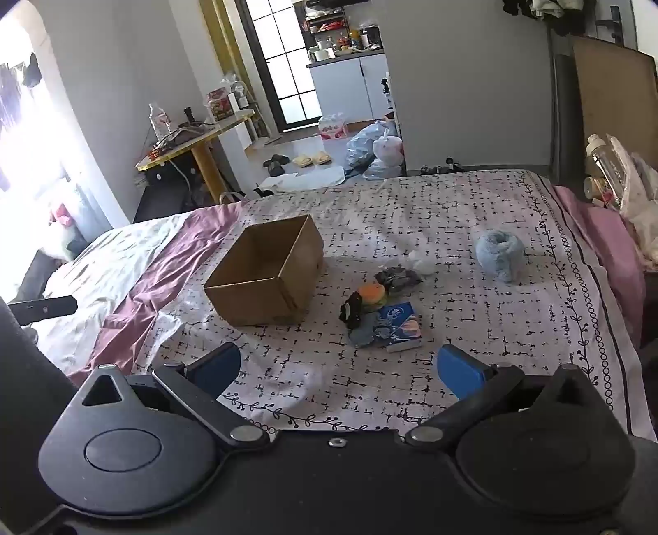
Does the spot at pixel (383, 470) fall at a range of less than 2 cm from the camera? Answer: No.
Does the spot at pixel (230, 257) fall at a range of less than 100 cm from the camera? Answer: Yes.
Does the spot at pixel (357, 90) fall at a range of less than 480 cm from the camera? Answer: Yes.
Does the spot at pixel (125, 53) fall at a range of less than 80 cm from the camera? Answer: No.
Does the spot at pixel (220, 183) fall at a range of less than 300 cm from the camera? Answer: Yes.
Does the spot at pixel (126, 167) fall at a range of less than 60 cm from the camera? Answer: No.
